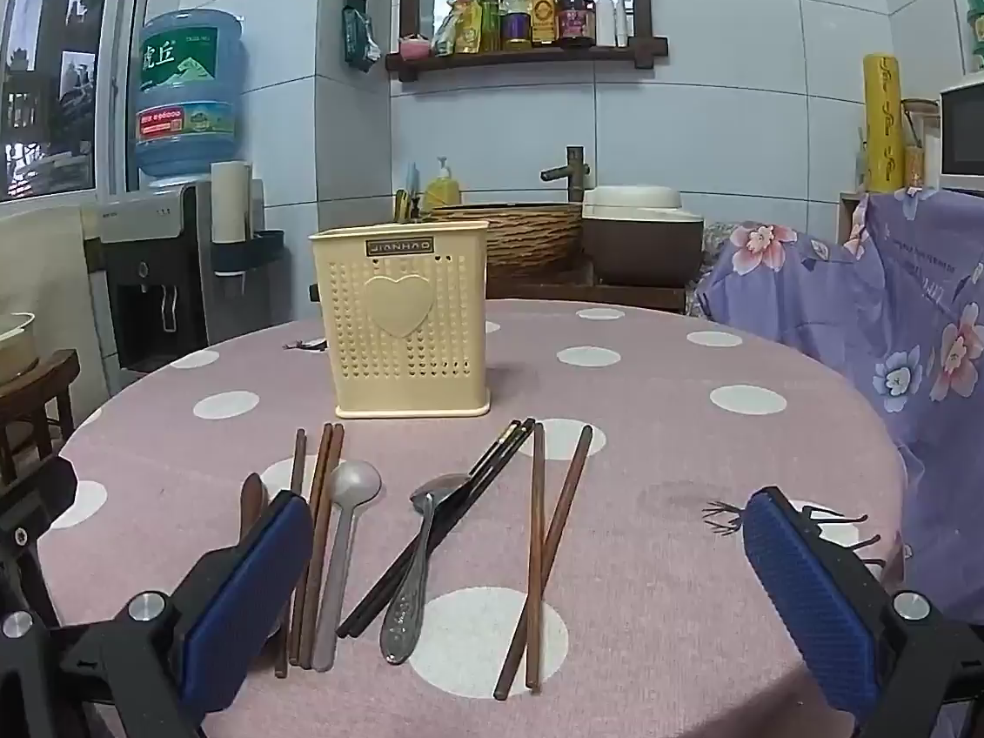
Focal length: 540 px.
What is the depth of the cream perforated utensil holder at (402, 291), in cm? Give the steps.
Real span ≈ 13.1 cm
Edges: (324, 322), (484, 317)
Span in the image = √((484 − 324)² + (322 − 317)²) = 160 px
Depth = focal length × real span ÷ span in the image = 540 × 13.1 ÷ 160 = 44.2 cm
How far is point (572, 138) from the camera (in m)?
1.366
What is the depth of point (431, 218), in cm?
109.1
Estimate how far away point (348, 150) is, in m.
1.231
